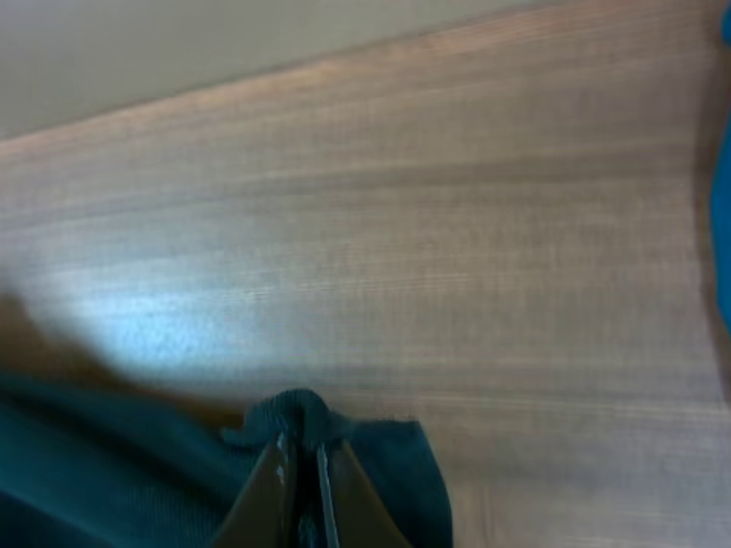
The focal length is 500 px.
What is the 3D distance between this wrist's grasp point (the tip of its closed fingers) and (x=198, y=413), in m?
0.244

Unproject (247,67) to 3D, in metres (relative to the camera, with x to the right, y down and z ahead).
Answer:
(-0.089, -0.154, 0.361)

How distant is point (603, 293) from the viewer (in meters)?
0.273

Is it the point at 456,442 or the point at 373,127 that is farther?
the point at 373,127

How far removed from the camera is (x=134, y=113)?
0.388 metres

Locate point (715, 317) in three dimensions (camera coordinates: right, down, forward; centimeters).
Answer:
(17.0, 2.1, 25.8)

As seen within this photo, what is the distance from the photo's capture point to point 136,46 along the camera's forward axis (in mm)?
328

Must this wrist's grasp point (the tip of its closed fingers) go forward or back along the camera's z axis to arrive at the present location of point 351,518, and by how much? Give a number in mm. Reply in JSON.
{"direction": "back", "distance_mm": 34}

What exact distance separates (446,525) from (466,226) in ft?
0.542

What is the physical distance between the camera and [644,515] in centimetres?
24.4

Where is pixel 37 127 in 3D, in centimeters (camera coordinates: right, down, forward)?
(-29.3, -13.2, 41.1)

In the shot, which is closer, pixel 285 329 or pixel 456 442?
pixel 456 442

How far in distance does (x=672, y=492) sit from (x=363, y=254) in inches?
7.70

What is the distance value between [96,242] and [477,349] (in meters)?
0.292

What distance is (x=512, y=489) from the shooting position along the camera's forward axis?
0.852ft

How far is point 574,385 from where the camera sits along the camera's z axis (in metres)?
0.265

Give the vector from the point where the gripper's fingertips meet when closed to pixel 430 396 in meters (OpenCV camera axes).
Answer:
(0.045, 0.034, 0.186)

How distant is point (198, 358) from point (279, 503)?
27.7cm

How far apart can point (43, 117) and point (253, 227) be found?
236 millimetres

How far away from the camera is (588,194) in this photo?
0.941ft

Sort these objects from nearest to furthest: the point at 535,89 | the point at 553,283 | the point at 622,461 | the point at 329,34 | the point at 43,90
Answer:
the point at 622,461 < the point at 553,283 < the point at 535,89 < the point at 329,34 < the point at 43,90

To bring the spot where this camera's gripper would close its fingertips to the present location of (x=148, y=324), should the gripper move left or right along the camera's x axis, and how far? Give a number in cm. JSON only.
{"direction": "left", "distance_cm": 14.4}

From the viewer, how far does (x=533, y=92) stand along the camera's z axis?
309mm

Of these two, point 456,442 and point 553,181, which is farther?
point 553,181

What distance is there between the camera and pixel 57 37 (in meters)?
0.314

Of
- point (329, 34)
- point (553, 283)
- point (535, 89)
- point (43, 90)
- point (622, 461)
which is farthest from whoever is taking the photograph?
point (43, 90)

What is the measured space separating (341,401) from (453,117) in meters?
0.188
